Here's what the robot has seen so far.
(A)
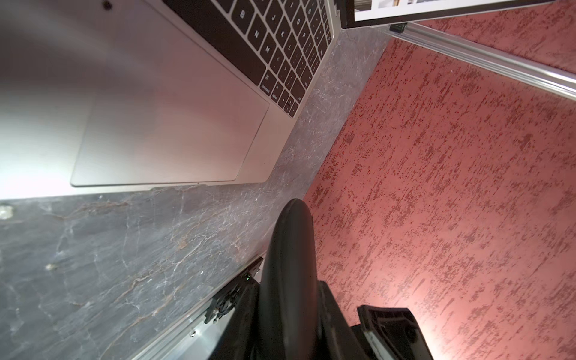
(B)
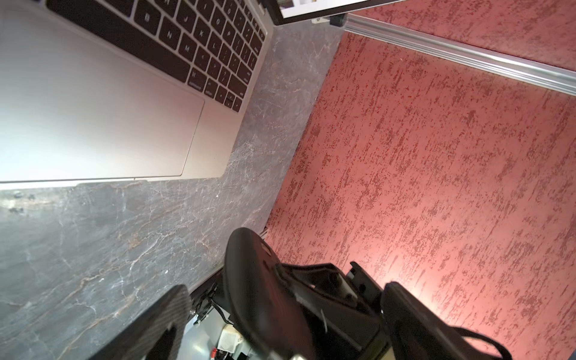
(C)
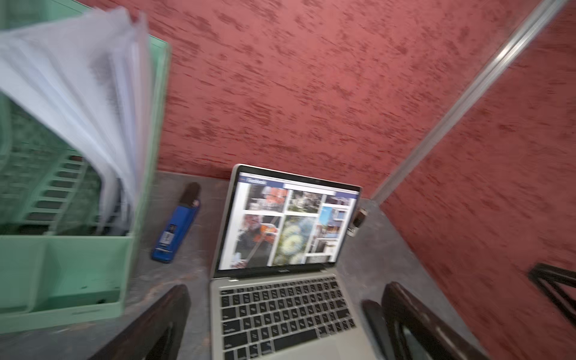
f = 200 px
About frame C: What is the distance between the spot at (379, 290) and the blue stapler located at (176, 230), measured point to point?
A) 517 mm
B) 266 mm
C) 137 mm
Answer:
A
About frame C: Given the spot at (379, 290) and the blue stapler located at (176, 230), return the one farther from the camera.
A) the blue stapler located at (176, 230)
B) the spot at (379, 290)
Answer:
B
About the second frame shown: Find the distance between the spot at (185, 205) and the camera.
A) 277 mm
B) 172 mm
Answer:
A
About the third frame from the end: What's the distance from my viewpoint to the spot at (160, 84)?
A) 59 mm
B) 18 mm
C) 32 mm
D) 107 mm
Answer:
D
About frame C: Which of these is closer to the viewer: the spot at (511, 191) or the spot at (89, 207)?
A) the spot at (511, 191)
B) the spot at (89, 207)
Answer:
B
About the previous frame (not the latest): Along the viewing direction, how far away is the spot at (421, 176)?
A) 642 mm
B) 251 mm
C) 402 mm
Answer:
A
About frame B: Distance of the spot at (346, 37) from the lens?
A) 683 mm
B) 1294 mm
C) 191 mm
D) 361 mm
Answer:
A
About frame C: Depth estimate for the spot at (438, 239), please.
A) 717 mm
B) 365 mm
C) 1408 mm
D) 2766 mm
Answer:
A
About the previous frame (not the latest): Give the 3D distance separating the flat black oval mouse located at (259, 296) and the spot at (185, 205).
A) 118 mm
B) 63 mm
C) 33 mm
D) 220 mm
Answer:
D
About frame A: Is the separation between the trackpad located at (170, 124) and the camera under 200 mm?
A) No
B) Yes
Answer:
B
